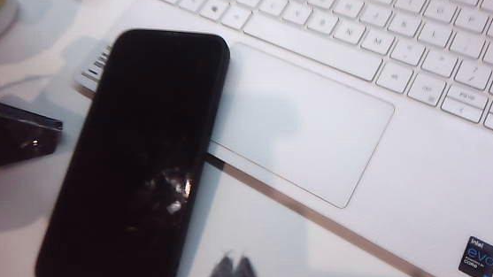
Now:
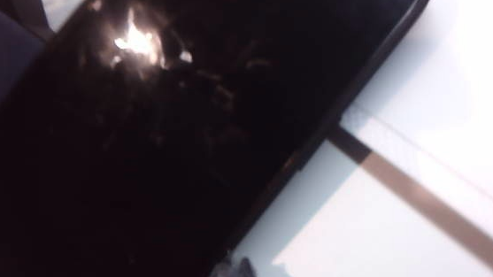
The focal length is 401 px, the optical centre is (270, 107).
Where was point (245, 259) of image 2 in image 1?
on the gripper
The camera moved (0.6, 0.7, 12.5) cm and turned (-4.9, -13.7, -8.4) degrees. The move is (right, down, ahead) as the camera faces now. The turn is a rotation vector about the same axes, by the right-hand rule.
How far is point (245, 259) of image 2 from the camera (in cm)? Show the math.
Match in image 1: it moves with the camera, so can't triangulate
Estimated depth: about 9.3 cm
